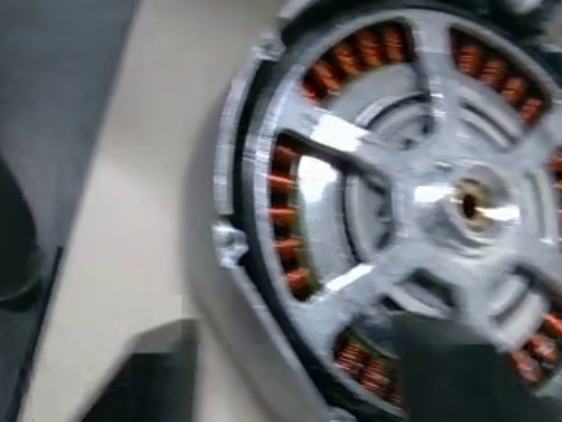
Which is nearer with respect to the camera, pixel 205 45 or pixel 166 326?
pixel 166 326

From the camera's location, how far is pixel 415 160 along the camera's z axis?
12.2 centimetres

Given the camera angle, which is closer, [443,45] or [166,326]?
[166,326]

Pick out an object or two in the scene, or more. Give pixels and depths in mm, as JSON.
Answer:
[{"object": "spoked rotor", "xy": [437, 200], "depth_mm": 120}]

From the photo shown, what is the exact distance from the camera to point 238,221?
0.371 ft

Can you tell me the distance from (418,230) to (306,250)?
22mm

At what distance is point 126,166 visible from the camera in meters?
0.127

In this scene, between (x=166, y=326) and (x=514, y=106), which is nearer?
(x=166, y=326)

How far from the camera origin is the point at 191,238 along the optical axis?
0.411 feet

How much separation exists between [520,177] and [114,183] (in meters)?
0.083

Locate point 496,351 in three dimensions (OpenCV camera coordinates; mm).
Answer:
(28, 18, 80)

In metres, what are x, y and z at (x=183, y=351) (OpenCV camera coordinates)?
(-0.014, 0.020, 0.084)

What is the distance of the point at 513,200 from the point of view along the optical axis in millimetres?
127

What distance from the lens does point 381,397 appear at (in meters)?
0.109

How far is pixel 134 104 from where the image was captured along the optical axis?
13.0 centimetres

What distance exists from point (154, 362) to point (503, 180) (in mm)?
83

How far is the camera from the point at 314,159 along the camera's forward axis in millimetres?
120
